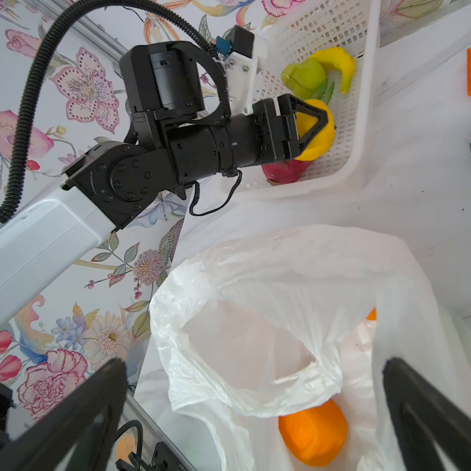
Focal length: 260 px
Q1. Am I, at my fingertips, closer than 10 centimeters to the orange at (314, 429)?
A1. nope

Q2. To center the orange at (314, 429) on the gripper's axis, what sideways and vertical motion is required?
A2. 6.8 centimeters to the right, then 21.5 centimeters down

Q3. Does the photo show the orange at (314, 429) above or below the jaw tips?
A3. below

